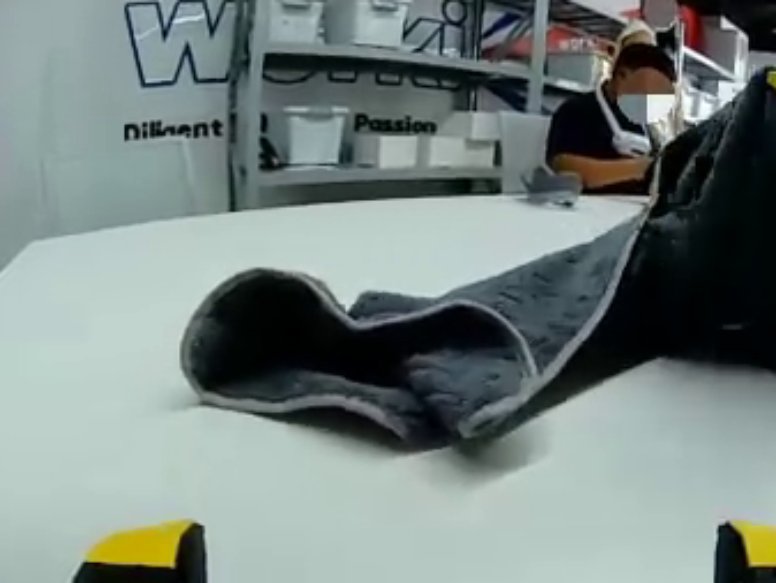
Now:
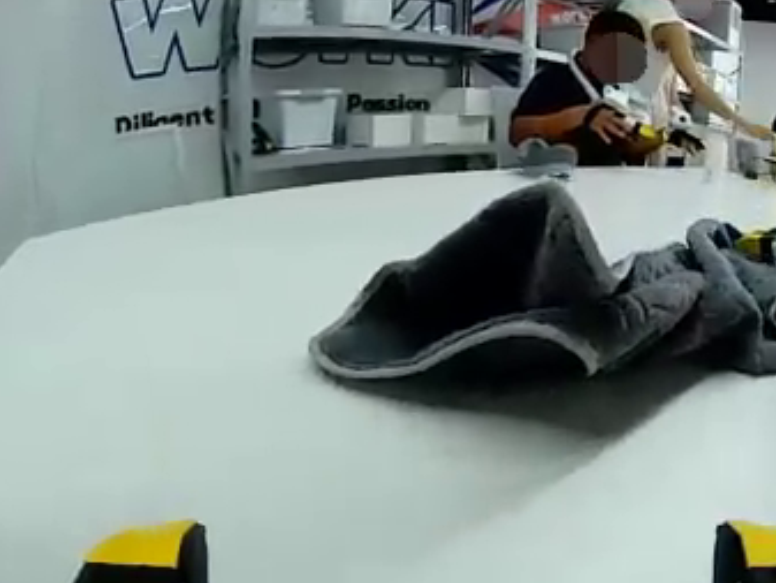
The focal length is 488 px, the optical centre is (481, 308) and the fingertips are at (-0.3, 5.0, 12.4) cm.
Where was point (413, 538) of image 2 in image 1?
[404, 547]
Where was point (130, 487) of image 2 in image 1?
[128, 494]
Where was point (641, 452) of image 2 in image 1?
[633, 458]
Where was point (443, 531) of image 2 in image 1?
[434, 540]
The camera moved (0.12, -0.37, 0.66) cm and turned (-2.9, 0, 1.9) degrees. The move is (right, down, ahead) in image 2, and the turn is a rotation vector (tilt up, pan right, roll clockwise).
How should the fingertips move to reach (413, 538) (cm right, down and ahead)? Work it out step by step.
Same point in image 1: (404, 547)
Lens distortion: too large to triangulate
Depth by eye ≈ 18.1 cm
Right of the camera ≈ -2.8 cm
Down from the camera ≈ 9.3 cm
Offset = (right, down, depth) - fingertips = (-2.8, 9.3, 18.1) - (-0.3, 5.0, 12.4) = (-2.5, 4.3, 5.7) cm
Between the fingers? no
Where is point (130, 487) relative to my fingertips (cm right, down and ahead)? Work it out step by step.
Same point in image 1: (128, 494)
Lens distortion: too large to triangulate
Depth by eye ≈ 17.9 cm
Right of the camera ≈ -17.0 cm
Down from the camera ≈ 8.7 cm
Offset = (right, down, depth) - fingertips = (-17.0, 8.7, 17.9) - (-0.3, 5.0, 12.4) = (-16.7, 3.7, 5.5) cm
Between the fingers? no
